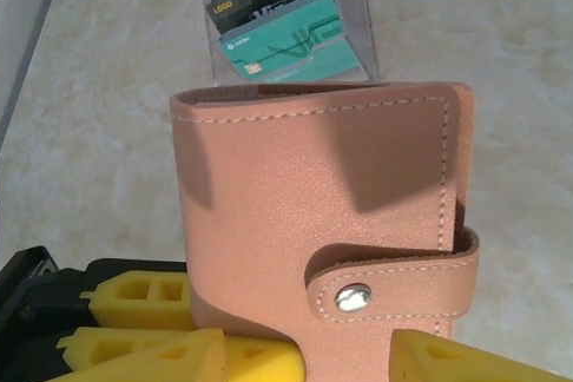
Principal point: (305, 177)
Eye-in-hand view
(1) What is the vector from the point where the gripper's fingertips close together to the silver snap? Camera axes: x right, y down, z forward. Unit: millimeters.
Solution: (10, -4, 25)
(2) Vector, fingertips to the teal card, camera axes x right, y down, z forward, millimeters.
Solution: (-13, -122, 219)
